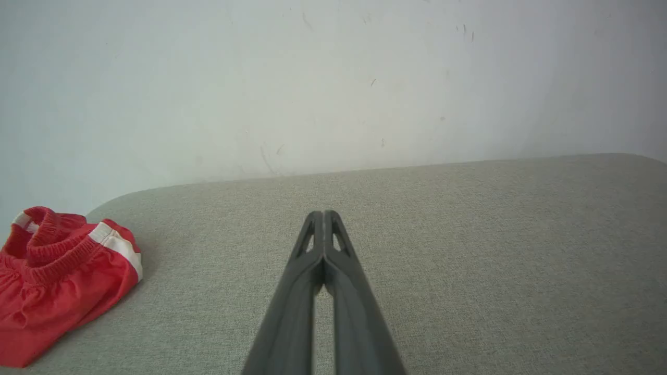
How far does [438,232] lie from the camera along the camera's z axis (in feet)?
0.944

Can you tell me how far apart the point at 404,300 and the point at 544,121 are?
0.608 meters

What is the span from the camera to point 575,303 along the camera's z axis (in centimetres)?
20.9

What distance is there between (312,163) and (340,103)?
0.159 m

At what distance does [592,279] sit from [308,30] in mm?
496

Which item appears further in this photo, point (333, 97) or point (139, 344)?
point (333, 97)

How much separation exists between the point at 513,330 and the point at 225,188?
417 millimetres

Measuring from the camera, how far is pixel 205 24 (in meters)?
0.414

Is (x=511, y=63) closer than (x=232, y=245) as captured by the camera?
No

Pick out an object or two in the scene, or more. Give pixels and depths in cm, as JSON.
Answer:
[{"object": "red shorts", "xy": [57, 282], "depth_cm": 21.6}]

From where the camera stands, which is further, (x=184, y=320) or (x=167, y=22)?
(x=167, y=22)

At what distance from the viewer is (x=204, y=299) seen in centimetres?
24.9

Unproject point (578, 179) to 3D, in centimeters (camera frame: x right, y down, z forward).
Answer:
(34.8, -0.3, 34.5)

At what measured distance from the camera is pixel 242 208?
374 millimetres

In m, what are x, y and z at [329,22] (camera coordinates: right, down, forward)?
(-0.004, -0.270, 0.426)

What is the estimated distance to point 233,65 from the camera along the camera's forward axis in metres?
0.459

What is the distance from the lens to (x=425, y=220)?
30.6cm

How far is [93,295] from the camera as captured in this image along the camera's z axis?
0.229 meters
